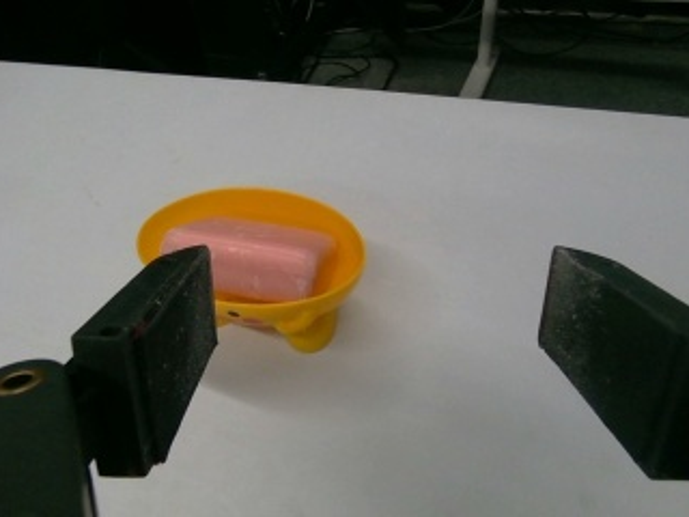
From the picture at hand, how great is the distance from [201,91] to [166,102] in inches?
1.36

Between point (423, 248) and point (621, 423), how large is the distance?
21.8 centimetres

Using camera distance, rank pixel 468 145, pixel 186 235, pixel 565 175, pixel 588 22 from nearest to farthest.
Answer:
1. pixel 186 235
2. pixel 565 175
3. pixel 468 145
4. pixel 588 22

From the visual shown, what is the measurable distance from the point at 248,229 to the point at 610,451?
0.195 metres

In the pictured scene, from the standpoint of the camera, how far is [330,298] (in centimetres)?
21.4

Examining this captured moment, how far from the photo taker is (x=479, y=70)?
1.542 metres

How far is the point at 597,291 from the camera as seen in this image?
0.084m

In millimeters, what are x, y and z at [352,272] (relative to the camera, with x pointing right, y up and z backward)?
(4, -7, -227)

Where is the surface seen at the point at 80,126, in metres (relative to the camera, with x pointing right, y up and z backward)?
(-0.252, 0.126, -0.441)

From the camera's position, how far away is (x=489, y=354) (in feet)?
0.799

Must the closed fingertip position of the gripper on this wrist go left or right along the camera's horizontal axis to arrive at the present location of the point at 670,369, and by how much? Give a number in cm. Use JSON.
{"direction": "right", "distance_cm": 4.0}

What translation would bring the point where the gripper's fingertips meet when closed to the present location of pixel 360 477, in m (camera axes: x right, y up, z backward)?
(0.000, -0.093, -0.101)

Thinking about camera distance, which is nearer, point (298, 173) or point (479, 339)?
point (479, 339)

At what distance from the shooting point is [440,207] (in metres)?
0.313

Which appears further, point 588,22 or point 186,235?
point 588,22

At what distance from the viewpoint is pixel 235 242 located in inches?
8.46

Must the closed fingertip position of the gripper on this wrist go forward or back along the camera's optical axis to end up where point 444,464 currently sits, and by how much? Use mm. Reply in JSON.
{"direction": "forward", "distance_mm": 100}

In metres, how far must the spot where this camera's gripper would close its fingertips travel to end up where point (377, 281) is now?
0.169

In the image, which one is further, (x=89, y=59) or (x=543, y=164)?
(x=89, y=59)

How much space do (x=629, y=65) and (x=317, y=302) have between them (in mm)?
1676

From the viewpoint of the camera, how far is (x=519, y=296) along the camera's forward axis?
0.263 m

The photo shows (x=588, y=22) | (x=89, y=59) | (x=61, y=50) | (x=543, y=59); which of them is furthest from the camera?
(x=588, y=22)

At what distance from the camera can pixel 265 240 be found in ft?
0.708

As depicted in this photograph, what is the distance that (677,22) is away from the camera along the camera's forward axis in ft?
5.223

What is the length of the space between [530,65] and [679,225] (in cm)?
146.2

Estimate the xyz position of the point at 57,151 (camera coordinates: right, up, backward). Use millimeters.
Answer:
(-261, 97, -419)

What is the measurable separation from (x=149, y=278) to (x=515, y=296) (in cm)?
22.3
